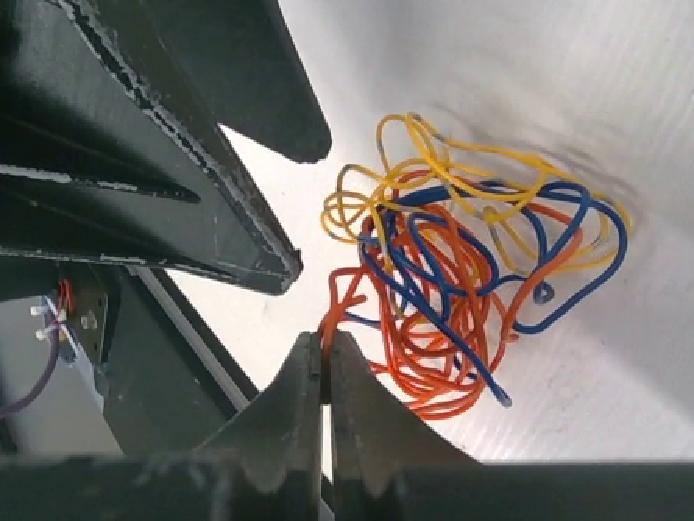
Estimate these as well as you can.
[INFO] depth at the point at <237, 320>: 30.0 centimetres
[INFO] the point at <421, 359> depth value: 19.1 centimetres
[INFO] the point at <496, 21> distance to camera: 17.4 centimetres
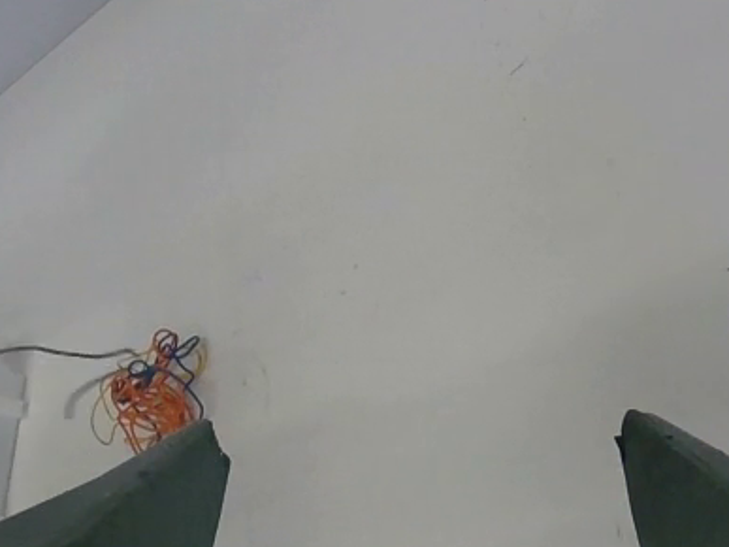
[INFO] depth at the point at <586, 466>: 30.6 centimetres
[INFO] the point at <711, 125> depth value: 33.2 centimetres
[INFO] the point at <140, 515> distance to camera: 10.6 centimetres
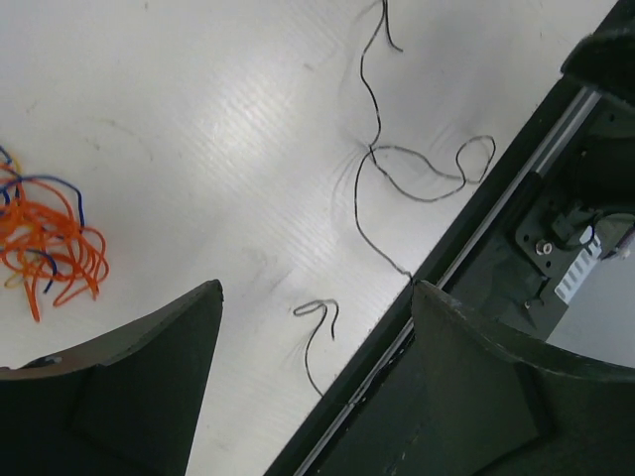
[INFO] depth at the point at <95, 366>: 6.9 centimetres
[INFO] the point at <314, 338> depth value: 29.7 centimetres
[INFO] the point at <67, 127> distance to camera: 21.9 centimetres
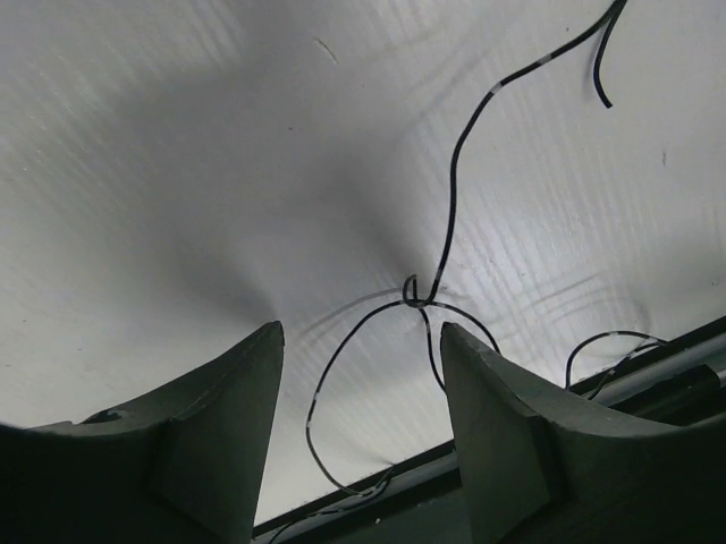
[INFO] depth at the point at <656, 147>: 13.4 centimetres
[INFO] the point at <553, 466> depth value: 6.1 centimetres
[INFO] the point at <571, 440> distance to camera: 5.5 centimetres
